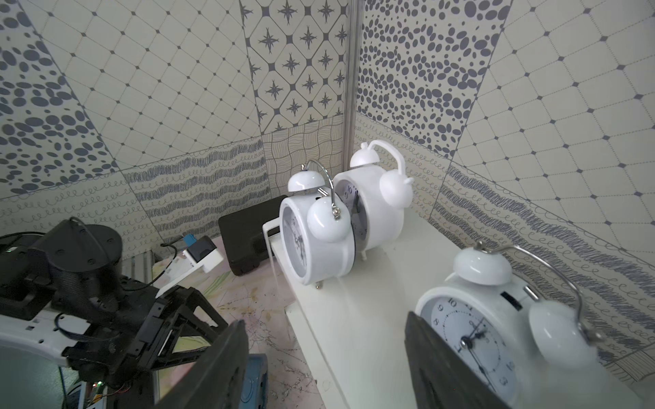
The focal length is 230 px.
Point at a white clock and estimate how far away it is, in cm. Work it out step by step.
Pixel: (374, 191)
Edge pixels: (361, 148), (393, 239)
Size in pixels = √((393 − 361)² + (239 − 148)²) = 96 px
True size ≈ 9.7 cm
Depth = focal length × true size / size in pixels = 230 × 9.7 / 96 = 23.2 cm
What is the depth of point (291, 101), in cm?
69.2
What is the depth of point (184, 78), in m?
0.522
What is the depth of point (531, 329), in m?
0.127
